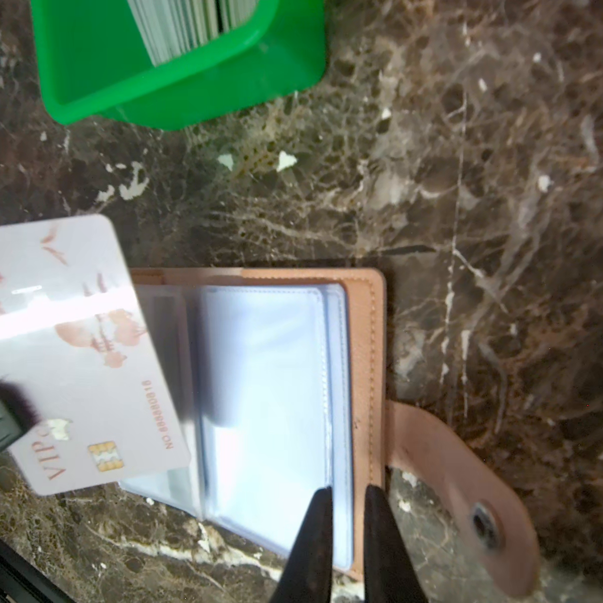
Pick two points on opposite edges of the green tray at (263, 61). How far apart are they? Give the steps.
Physical span ≈ 9.3 cm
Opposite edges: (38, 65), (325, 65)
Span in pixels = 325 − 38 = 287 px
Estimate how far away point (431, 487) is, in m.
0.104
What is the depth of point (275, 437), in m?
0.125
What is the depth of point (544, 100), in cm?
8.8
